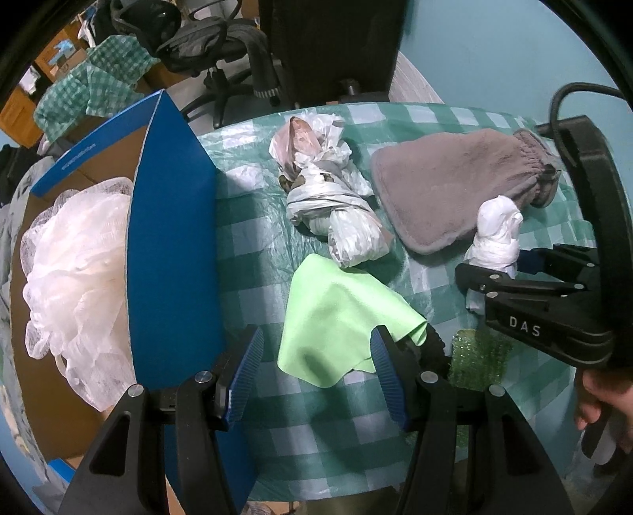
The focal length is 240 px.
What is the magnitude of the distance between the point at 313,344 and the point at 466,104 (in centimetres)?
73.6

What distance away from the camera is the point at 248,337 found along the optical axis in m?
0.100

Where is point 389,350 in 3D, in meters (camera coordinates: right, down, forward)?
(0.030, 0.034, 0.092)

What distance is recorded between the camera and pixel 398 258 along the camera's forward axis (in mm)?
187

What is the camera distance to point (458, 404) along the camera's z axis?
6.3 cm

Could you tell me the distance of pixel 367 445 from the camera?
6.17 inches

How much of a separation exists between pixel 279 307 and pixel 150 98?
18.5cm

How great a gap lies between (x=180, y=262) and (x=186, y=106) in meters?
1.409

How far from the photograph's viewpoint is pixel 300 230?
195 millimetres

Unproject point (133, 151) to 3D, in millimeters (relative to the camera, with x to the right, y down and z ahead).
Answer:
(-155, -98, 146)

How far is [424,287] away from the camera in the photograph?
0.182 metres

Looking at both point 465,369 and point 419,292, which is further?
point 419,292

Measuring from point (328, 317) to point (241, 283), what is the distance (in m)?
0.078

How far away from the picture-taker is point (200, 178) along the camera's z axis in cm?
17.3

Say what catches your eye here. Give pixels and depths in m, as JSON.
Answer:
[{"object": "checked worktop", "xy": [253, 277], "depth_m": 0.189}, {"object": "blue box", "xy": [170, 238], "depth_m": 0.122}]

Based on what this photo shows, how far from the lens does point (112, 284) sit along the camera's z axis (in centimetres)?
10.0

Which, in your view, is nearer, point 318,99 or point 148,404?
point 148,404

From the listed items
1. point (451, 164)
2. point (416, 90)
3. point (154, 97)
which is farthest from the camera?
point (416, 90)
